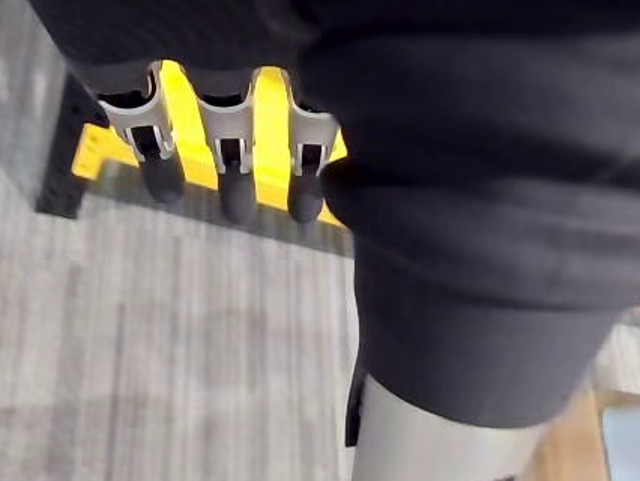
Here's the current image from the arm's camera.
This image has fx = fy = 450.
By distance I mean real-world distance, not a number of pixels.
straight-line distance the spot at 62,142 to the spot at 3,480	36 cm.
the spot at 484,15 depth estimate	4 cm.
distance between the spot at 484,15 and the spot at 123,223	65 cm.
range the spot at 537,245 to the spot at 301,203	14 cm.
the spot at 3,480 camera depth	47 cm.
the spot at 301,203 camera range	18 cm.
